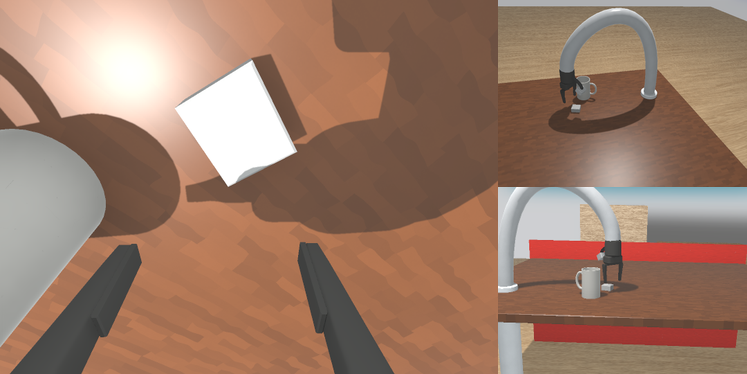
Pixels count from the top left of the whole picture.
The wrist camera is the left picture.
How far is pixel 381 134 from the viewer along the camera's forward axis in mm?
127

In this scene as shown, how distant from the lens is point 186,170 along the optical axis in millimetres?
133

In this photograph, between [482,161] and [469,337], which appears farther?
[469,337]

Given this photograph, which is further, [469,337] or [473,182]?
[469,337]

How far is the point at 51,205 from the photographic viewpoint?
0.10m

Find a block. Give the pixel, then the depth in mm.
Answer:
(237,124), 101 mm

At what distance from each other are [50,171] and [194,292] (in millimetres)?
116

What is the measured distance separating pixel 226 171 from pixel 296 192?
0.05 metres

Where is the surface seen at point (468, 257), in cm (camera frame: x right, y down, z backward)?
(14.6, 4.7, -16.9)

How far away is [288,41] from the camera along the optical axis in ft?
0.35

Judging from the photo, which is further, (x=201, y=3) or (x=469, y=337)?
(x=469, y=337)

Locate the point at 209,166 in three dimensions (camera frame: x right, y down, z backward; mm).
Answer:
(-21, -11, -133)

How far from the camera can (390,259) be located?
0.17 metres

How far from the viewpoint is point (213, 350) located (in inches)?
8.42

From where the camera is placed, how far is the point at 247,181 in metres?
0.14

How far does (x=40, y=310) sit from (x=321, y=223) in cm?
20.9

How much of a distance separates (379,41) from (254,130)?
0.07 meters

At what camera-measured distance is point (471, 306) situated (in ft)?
0.64
